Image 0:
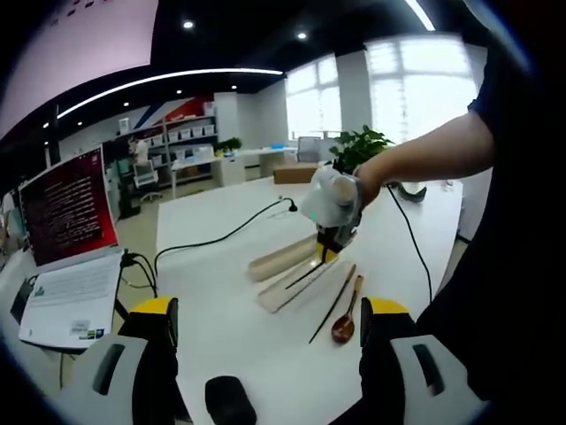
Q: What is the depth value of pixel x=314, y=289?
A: About 376 millimetres
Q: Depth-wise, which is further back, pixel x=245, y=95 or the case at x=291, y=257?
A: Pixel x=245, y=95
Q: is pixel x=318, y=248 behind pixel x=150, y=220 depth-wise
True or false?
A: False
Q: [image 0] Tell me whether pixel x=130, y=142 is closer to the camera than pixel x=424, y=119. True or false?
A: False
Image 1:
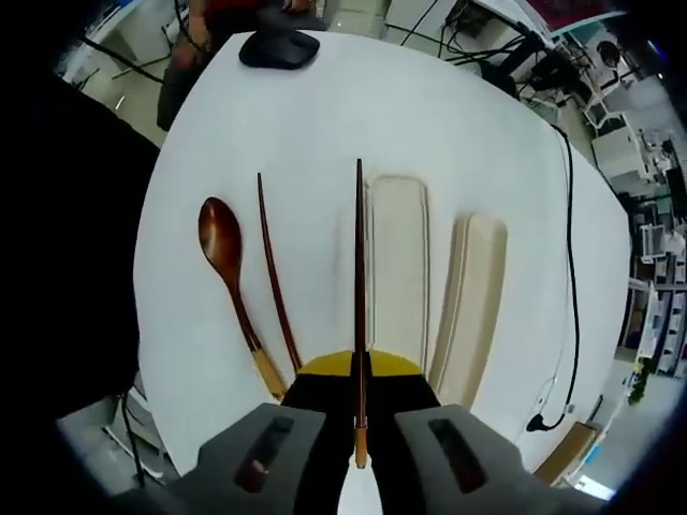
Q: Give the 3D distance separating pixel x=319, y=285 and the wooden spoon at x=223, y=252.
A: About 84 millimetres
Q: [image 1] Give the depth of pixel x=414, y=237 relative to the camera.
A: About 196 millimetres
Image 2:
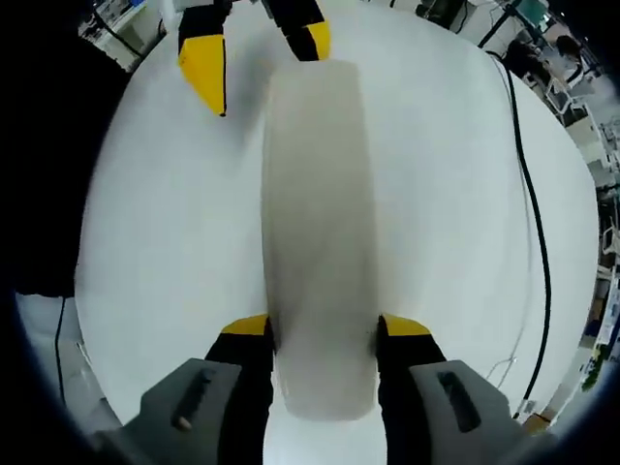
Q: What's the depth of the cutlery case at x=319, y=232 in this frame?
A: About 98 millimetres
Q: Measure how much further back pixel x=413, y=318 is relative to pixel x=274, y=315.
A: About 28 millimetres
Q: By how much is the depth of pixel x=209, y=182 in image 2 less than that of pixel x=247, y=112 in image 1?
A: 51 millimetres
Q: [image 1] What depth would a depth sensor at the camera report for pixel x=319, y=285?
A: About 184 millimetres
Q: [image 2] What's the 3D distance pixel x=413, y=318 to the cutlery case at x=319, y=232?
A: About 92 millimetres
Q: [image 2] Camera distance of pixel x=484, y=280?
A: About 124 millimetres
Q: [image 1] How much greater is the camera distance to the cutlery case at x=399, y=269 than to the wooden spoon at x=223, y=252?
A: About 31 millimetres
